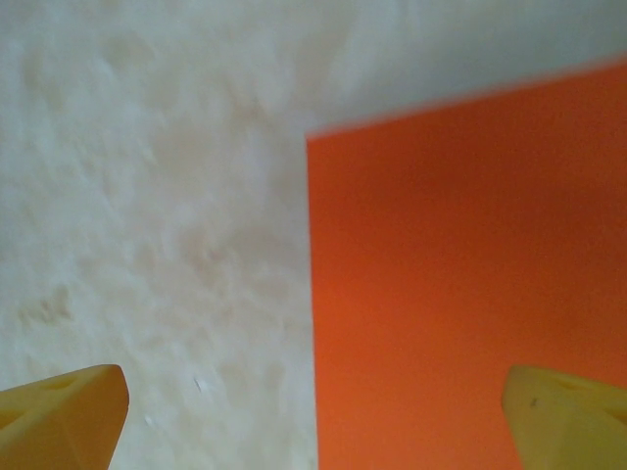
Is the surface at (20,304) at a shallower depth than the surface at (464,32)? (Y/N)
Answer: N.
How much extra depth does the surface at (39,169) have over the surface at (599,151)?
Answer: 19 cm.
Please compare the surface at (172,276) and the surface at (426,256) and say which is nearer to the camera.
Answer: The surface at (426,256).
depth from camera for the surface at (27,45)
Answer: 35 cm.
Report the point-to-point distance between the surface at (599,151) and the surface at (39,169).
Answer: 38 cm.
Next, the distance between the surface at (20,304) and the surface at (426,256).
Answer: 34 cm.
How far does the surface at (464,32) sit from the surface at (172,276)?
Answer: 20 cm.
